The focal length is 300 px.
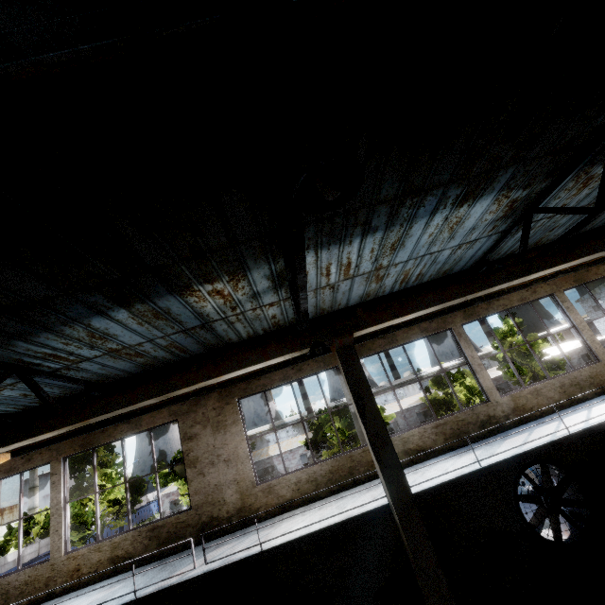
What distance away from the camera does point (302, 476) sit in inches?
360

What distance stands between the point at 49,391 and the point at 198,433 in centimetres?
478

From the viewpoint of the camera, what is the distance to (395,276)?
32.6ft

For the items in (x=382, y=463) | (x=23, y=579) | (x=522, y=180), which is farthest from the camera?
(x=23, y=579)

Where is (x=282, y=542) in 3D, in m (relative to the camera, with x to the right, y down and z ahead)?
(-0.44, 5.20, 6.57)

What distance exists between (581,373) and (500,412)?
314 cm

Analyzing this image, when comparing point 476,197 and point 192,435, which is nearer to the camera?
point 476,197

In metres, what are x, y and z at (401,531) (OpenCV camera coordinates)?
(2.03, 4.71, 6.21)

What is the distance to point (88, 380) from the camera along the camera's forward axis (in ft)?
31.6

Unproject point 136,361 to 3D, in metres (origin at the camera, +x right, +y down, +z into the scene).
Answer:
(-5.20, 1.85, 9.48)

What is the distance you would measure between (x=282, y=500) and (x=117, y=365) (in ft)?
21.1

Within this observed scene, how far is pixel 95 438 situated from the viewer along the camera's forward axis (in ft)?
32.0

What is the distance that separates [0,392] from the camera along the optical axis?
8.43 m

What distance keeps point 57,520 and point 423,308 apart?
1218 cm

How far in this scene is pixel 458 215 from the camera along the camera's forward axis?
24.9 ft

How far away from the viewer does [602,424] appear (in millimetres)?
7223

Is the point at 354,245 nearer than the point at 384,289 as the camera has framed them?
Yes

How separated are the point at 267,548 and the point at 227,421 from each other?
13.1 feet

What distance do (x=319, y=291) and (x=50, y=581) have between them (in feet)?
36.4

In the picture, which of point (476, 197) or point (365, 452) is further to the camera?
point (365, 452)

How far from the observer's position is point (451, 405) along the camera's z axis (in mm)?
25047

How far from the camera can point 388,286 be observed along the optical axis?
10.6 meters

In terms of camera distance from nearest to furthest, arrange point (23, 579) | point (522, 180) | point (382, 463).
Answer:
1. point (382, 463)
2. point (522, 180)
3. point (23, 579)
